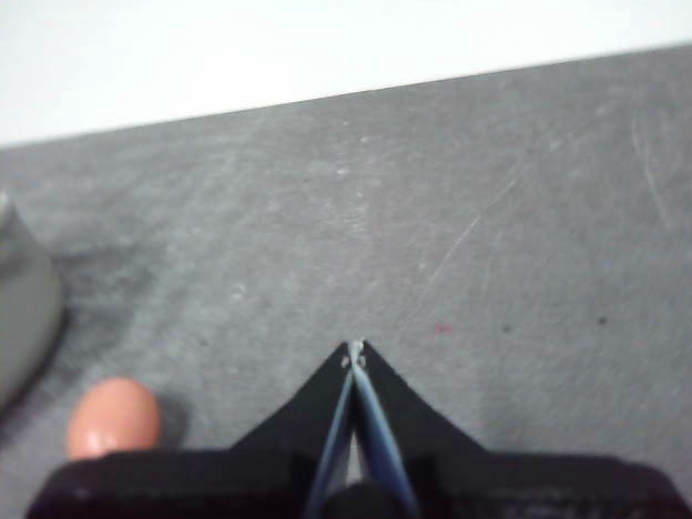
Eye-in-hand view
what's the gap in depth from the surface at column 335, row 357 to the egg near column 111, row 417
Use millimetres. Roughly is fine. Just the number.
116

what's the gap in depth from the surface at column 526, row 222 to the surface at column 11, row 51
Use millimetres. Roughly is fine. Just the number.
392

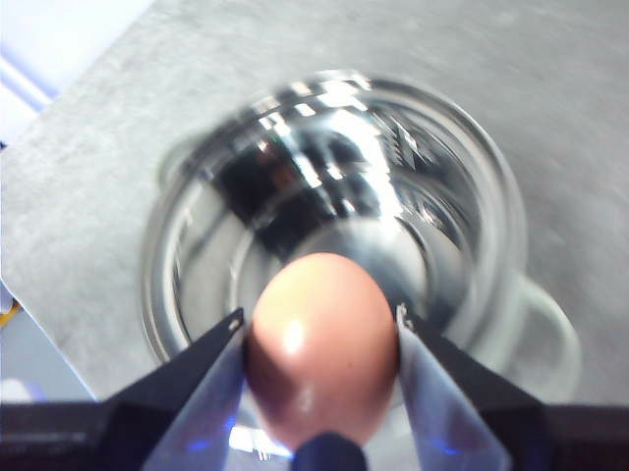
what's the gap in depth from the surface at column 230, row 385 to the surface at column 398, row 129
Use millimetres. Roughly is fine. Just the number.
206

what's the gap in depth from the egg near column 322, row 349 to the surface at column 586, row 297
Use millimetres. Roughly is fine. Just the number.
229

